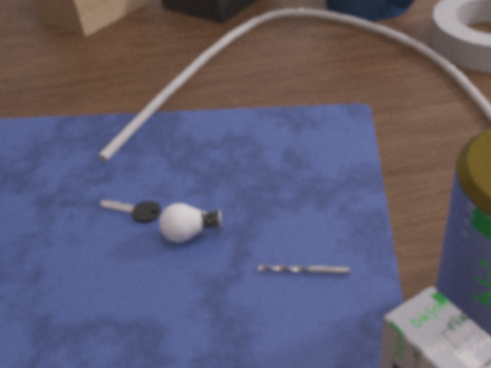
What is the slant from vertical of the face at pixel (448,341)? 90 degrees
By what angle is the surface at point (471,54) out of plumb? 0 degrees
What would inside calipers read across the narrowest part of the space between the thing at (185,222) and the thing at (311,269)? 1.4 in
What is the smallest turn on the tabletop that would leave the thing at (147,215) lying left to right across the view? 22 degrees
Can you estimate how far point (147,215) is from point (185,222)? 1.7 in
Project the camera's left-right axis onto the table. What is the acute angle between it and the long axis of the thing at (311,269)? 9 degrees
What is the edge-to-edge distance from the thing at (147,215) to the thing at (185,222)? 0.6 in
